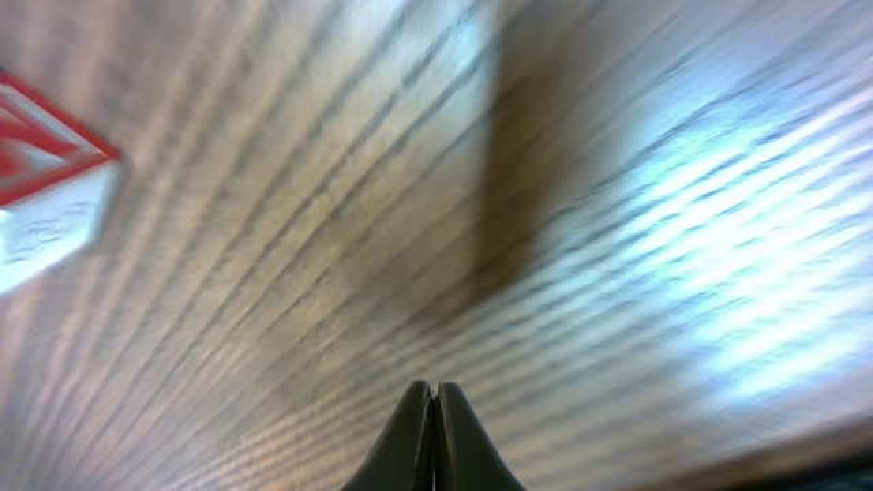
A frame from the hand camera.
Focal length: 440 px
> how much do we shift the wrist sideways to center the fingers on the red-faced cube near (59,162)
For the red-faced cube near (59,162): 7.4 centimeters to the left.
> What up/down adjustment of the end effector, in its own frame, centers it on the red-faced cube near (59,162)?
Target offset 4.9 centimeters up.
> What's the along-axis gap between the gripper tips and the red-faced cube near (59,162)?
It's 1.4 centimeters.
